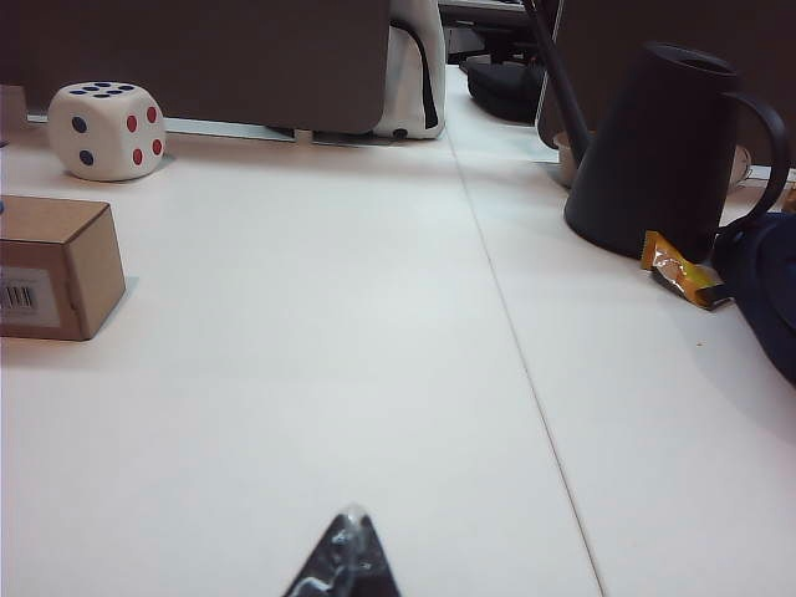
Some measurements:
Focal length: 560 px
For the fingertips to be even with the box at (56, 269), the arm must advance 222 mm.
The left-right offset of the box with respect to the end effector is 197 mm left.
